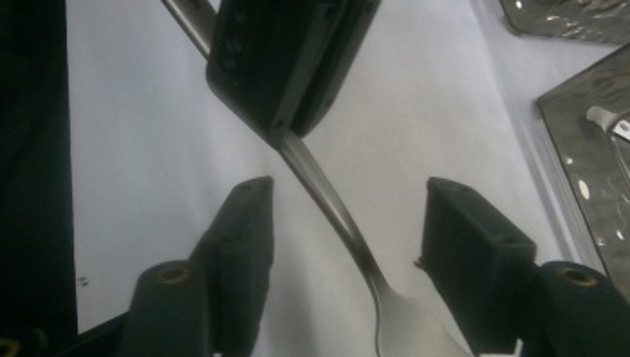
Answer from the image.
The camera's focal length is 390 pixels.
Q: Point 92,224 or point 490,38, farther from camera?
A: point 490,38
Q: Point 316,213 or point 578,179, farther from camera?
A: point 578,179
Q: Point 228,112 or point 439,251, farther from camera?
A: point 228,112
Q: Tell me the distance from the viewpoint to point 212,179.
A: 14.5 cm
